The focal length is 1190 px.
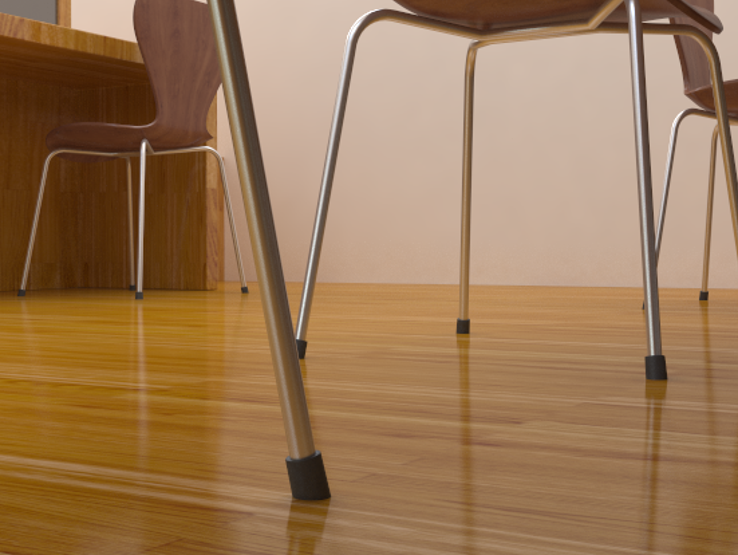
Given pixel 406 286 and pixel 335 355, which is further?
pixel 406 286

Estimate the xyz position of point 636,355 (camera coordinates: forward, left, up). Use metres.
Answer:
(1.25, -0.27, -0.08)

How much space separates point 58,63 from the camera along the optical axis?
2.80m

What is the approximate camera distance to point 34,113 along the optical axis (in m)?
3.13

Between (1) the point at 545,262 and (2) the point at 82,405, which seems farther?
(1) the point at 545,262

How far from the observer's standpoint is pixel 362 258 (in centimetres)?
373

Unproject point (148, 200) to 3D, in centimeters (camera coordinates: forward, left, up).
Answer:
(316, 60, 21)

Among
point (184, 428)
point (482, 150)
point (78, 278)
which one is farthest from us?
point (482, 150)

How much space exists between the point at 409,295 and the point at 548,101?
95 cm

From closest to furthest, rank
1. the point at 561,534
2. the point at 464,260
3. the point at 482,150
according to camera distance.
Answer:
1. the point at 561,534
2. the point at 464,260
3. the point at 482,150

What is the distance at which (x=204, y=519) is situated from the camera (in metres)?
0.49

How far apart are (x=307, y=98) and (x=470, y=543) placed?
11.2ft

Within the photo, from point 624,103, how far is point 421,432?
2.74 m

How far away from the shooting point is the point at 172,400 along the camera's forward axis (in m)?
0.87

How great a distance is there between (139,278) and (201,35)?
605 millimetres

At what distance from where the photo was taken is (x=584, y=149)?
133 inches

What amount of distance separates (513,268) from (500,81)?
0.55 m

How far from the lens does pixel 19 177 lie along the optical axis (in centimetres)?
308

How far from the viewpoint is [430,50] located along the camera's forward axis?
11.8 feet

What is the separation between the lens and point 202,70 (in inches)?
109

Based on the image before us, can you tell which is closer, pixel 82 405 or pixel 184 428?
pixel 184 428

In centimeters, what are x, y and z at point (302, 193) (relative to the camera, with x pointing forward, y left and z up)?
(383, 22, 27)

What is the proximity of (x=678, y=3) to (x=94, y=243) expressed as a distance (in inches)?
93.5
